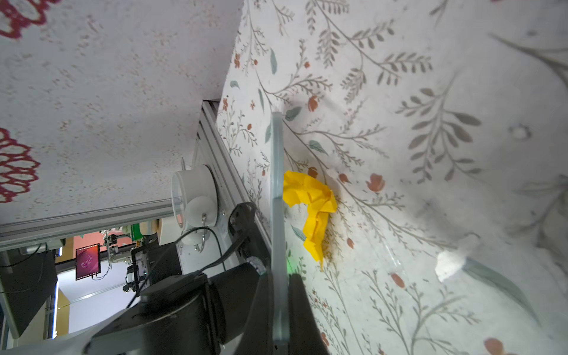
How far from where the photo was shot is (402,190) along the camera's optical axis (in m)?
0.12

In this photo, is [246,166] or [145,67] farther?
[145,67]

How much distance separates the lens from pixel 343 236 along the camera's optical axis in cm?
16.0

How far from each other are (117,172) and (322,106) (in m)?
0.44

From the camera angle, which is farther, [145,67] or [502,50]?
[145,67]

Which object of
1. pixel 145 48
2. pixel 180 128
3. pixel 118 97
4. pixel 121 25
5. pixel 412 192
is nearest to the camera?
pixel 412 192

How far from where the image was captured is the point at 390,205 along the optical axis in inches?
5.10

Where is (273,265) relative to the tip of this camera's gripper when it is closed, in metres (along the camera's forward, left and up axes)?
(0.005, 0.003, 0.008)

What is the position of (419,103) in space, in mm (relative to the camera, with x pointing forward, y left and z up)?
(112, -78, 37)

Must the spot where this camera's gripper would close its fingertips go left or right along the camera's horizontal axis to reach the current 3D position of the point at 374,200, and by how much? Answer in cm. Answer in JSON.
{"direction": "right", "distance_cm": 6.5}

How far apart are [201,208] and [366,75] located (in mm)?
293

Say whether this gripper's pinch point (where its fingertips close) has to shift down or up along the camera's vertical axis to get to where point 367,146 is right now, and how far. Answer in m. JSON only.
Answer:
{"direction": "up", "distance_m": 0.068}

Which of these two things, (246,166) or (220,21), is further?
(220,21)

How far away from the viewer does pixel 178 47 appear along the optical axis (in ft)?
1.00

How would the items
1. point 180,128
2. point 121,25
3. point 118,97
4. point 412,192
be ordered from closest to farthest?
point 412,192 < point 121,25 < point 118,97 < point 180,128

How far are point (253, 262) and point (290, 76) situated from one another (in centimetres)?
20.1

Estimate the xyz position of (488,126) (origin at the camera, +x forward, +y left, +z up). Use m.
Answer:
(0.092, -0.096, 0.020)

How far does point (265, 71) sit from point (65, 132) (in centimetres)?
33.6

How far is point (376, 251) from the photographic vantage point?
139mm

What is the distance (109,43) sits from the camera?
26.5cm

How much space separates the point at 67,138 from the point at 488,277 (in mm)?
506

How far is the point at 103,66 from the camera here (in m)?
0.28

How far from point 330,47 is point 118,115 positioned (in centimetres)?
35.7

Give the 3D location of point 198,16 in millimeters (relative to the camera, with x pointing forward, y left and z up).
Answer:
(290, 122, 215)

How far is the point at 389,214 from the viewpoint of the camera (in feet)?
0.43

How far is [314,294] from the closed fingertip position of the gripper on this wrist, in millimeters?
117

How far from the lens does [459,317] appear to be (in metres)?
0.11
